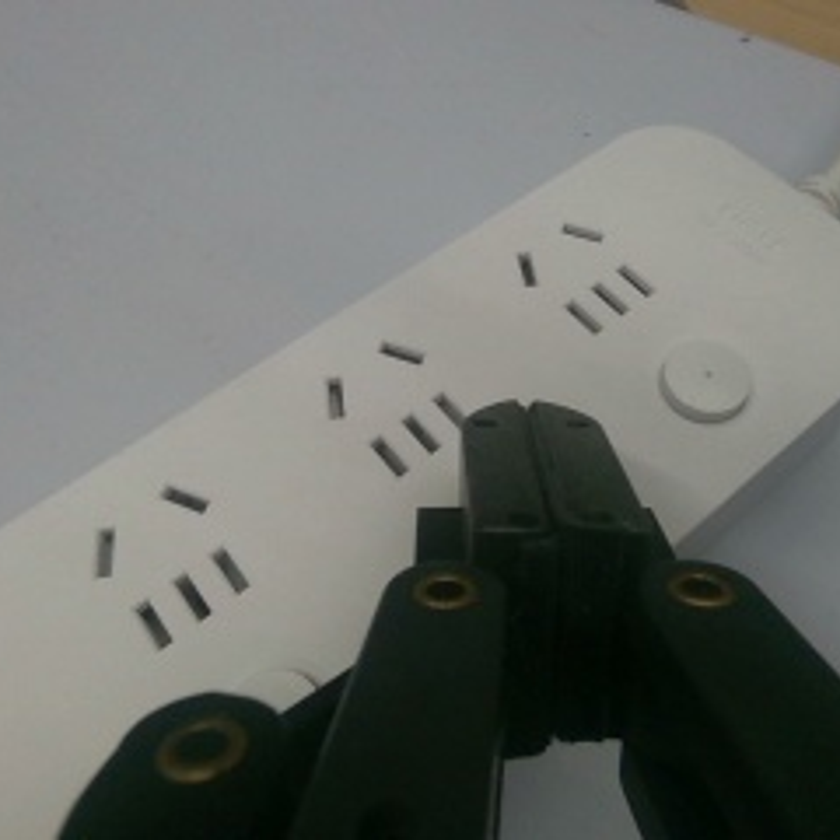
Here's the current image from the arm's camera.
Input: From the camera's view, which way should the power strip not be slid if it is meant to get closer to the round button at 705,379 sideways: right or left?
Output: Left.
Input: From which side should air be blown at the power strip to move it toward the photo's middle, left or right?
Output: Left.
